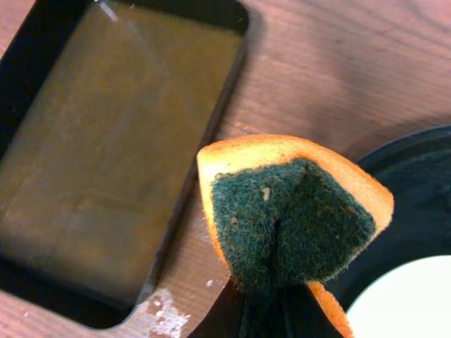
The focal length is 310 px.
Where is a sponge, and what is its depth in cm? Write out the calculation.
Location: (299, 207)
Endpoints: (200, 186), (359, 251)
Span in the image = √((359 - 200)² + (251 - 186)²) = 172 px
Physical span ≈ 4.3 cm
Distance from the camera = focal length × physical span / span in the image = 310 × 4.3 / 172 = 7.8 cm
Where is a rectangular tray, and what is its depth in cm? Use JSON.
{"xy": [90, 123], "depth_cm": 27.1}
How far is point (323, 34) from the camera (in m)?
0.28
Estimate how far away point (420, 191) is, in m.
0.24
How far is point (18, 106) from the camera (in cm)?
26.6
